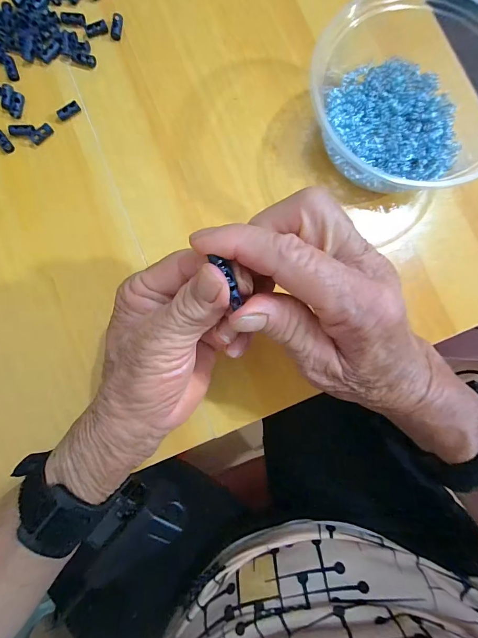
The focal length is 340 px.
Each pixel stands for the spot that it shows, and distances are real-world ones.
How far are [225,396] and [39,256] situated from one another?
17.5 cm

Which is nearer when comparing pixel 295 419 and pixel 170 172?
pixel 170 172

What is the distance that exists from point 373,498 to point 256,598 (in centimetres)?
15.0

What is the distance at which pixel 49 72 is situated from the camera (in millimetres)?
264

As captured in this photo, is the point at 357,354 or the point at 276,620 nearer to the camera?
the point at 357,354

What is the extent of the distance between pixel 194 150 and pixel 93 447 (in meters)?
0.220

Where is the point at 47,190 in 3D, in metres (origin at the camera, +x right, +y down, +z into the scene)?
(-0.149, -0.100, 0.256)

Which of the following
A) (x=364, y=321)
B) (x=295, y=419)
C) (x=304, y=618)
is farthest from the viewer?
(x=295, y=419)

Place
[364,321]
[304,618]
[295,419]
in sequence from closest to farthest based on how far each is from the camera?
[364,321], [304,618], [295,419]

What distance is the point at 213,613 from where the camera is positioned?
0.268 m

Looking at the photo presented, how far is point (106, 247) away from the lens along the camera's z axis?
0.252 metres

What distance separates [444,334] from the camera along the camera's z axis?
0.833 feet

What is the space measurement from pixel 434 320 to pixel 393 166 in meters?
0.119

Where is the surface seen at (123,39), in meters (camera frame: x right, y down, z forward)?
(-0.096, -0.231, 0.266)

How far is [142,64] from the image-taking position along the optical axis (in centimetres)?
26.5

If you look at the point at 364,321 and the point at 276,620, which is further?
the point at 276,620

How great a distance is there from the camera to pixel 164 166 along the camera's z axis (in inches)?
10.15

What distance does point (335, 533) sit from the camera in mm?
280

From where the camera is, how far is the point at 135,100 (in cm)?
26.2

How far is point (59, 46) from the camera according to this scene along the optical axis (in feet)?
0.855

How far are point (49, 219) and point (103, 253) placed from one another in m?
0.050

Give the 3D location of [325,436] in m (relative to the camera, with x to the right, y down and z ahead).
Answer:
(0.096, 0.130, 0.381)

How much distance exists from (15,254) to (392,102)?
0.311 meters
